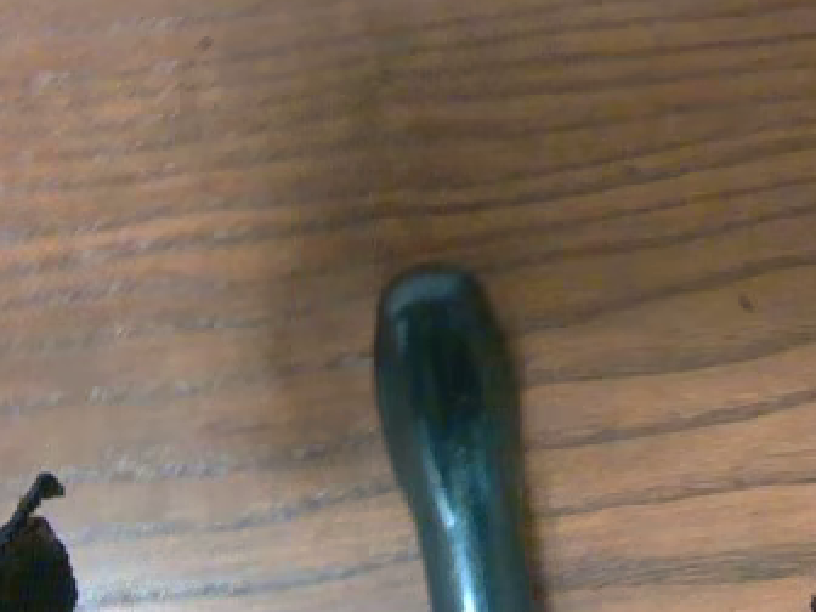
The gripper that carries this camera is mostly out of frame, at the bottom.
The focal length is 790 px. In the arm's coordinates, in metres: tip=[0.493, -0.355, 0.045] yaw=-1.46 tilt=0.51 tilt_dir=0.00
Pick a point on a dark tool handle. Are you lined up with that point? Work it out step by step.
Dark tool handle: pixel (443, 363)
Spot straight below the gripper: (426, 524)
Gap right in the picture: about 0.002 m
Gap up in the picture: about 0.026 m
Picture right, in the arm's axes = (cos(yaw), sin(yaw)) = (cos(-1.46), sin(-1.46)) = (0.111, -0.994)
Picture up, in the arm's axes = (-sin(yaw), cos(yaw)) = (0.994, 0.111)
Move = gap right * picture right + gap up * picture up = 0.002 * (0.111, -0.994) + 0.026 * (0.994, 0.111) = (0.026, 0.001) m
New position = tip + move = (0.493, -0.355) + (0.026, 0.001) = (0.519, -0.354) m
Length of the move = sqrt(0.026^2 + 0.001^2) = 0.026 m
Lined up (within 0.02 m)? 0.026 >= 0.02, so no
